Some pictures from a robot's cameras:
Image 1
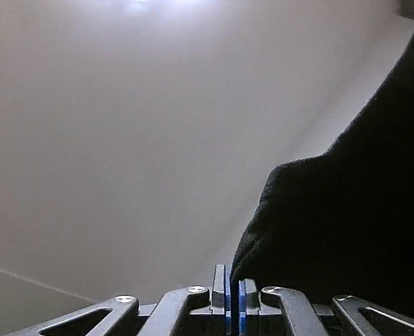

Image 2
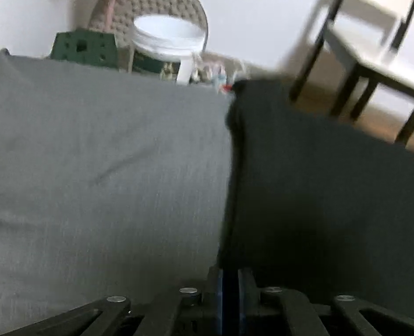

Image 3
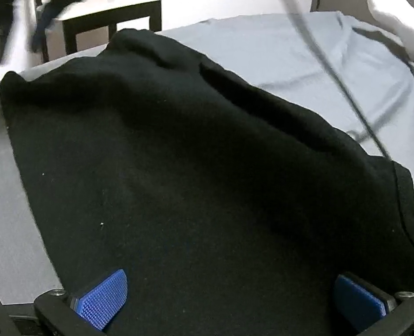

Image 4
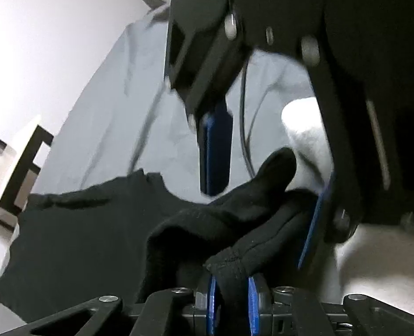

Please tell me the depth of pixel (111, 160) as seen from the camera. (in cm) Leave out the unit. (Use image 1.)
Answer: 113
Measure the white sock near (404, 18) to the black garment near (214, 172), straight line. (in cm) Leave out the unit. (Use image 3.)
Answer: 50
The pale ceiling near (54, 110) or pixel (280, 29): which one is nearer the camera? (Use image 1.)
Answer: pale ceiling near (54, 110)
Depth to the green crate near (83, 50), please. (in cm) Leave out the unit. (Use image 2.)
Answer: 84
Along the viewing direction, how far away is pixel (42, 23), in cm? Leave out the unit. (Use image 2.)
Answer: 95
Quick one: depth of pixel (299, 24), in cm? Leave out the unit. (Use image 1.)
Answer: 140
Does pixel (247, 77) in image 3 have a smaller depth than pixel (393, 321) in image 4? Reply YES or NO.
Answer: NO.
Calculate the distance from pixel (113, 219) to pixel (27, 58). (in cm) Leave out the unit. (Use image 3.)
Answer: 142
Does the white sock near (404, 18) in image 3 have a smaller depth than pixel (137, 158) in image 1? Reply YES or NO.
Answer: YES.
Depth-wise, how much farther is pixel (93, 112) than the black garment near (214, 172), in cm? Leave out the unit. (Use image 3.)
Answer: 5
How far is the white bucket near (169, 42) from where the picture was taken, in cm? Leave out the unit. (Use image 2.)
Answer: 94
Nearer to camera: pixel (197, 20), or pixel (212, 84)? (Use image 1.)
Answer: pixel (197, 20)
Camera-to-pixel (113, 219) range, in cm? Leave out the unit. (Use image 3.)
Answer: 17
